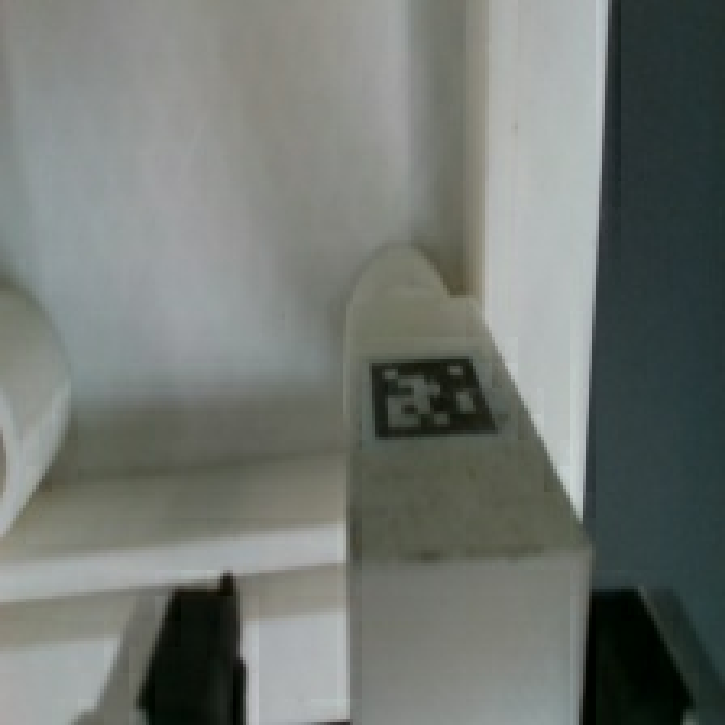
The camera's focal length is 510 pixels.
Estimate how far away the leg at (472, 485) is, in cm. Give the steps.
Real size ≈ 3.2 cm
Edge pixels: (349, 488), (562, 484)
Size in pixels = sqrt((562 - 349)^2 + (488 - 484)^2) = 213 px
Distance = focal length * real size / size in pixels = 510 * 3.2 / 213 = 7.7 cm
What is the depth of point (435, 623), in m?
0.07
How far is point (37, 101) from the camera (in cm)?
14.0
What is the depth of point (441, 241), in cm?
15.0
